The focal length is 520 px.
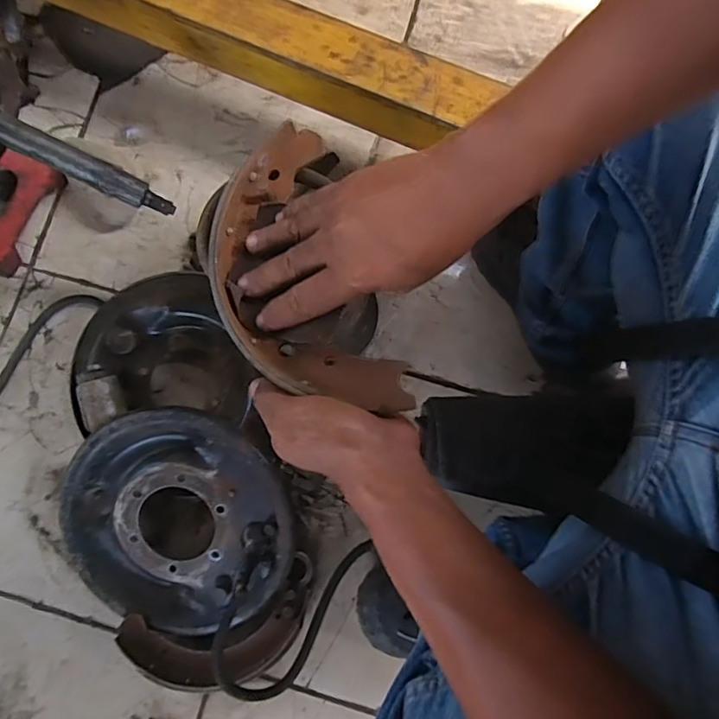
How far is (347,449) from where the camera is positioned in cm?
29.2

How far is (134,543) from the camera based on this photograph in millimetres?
611

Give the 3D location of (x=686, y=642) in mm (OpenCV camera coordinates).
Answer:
(191, 166, 302)

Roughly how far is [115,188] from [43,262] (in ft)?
1.00

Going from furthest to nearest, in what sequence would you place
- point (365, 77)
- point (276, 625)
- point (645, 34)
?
point (276, 625) > point (365, 77) > point (645, 34)

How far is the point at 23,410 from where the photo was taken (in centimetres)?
67.6

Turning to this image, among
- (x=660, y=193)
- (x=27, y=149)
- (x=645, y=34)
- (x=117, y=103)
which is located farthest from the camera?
(x=117, y=103)

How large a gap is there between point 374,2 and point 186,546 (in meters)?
0.81

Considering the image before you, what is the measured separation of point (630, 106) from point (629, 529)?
0.839 feet

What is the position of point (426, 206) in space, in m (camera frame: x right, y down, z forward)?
(0.036, -0.083, 0.281)

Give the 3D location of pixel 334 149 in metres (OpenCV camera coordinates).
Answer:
(-0.035, -0.301, 0.739)

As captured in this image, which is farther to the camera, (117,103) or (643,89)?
(117,103)

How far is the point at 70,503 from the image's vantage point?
604mm

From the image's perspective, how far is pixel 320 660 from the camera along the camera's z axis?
631 mm

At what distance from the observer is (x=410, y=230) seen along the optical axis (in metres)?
0.28

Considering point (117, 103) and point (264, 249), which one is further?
point (117, 103)

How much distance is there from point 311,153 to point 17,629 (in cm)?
67.3

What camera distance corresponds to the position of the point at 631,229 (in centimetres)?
36.9

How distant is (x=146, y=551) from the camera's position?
0.61m

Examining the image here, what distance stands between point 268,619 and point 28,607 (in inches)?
12.01

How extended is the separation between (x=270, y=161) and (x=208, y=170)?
39.0cm

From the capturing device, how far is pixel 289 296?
1.041 feet

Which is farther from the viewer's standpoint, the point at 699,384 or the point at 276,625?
the point at 276,625
